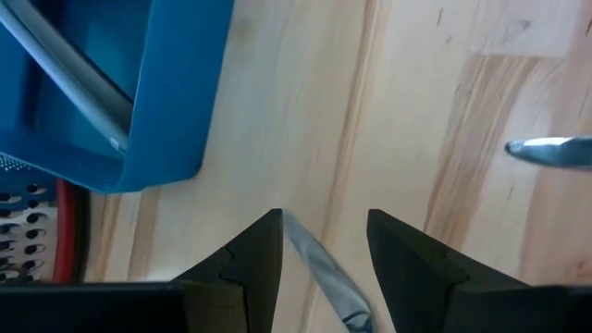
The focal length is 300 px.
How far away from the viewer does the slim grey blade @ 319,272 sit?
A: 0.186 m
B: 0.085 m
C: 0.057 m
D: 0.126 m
A: 0.186 m
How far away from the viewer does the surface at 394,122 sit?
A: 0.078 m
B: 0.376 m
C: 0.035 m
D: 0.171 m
D: 0.171 m
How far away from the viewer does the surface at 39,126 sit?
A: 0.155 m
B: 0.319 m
B: 0.319 m
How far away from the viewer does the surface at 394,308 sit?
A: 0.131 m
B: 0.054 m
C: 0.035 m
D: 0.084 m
D: 0.084 m
